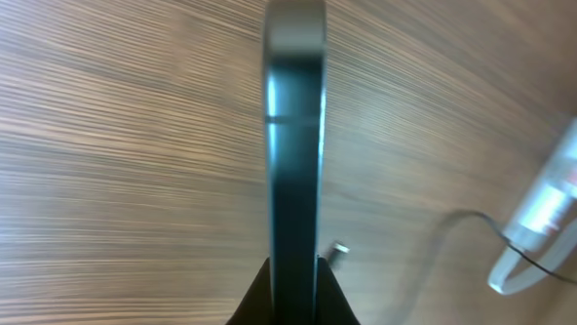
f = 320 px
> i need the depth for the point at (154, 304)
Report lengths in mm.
272 millimeters
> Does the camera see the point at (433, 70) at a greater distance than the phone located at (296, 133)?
Yes
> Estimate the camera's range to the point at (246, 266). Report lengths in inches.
12 inches
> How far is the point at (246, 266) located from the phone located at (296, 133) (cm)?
27 centimeters
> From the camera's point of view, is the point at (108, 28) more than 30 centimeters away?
No
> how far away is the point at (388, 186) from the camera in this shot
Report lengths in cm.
33 centimeters
